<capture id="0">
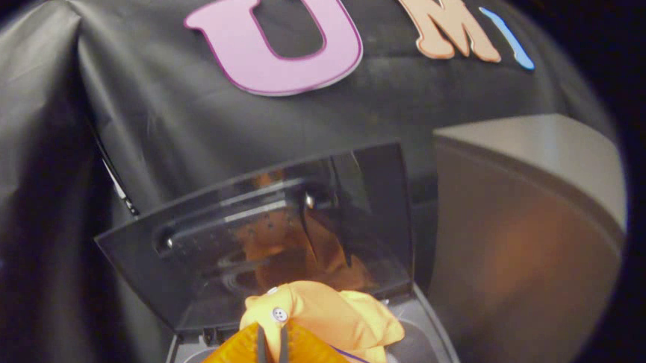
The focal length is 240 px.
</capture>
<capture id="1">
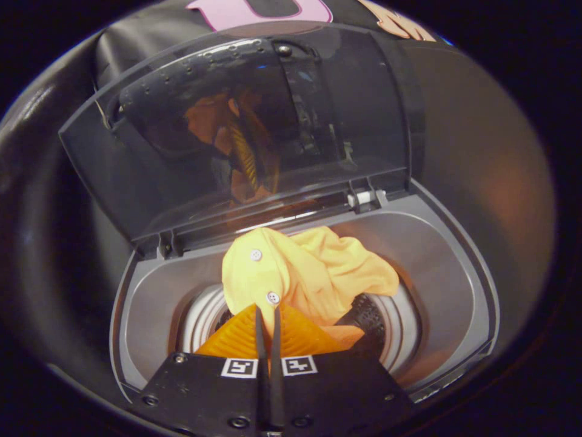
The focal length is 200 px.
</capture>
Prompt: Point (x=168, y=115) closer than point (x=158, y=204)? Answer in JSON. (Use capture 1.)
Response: {"answer": true}

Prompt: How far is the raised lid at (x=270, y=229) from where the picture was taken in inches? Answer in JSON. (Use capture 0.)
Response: {"answer_in": 8.6}

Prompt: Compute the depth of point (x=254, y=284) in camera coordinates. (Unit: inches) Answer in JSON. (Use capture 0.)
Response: {"answer_in": 9.3}

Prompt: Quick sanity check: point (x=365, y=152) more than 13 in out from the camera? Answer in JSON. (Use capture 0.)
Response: {"answer": false}

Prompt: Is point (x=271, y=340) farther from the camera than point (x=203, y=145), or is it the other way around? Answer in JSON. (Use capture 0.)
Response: {"answer": "point (x=203, y=145)"}

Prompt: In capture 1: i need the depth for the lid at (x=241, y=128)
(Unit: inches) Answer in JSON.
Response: {"answer_in": 5.6}

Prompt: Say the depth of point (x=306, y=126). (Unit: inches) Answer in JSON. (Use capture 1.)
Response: {"answer_in": 5.9}

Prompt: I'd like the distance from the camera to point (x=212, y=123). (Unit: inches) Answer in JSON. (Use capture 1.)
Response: {"answer_in": 5.3}

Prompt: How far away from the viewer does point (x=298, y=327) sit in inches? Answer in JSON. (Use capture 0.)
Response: {"answer_in": 4.3}

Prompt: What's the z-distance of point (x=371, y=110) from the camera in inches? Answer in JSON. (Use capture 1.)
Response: {"answer_in": 5.6}

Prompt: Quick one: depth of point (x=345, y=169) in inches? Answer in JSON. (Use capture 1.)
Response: {"answer_in": 7.0}

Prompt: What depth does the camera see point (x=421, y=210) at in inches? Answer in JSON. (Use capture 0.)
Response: {"answer_in": 21.1}

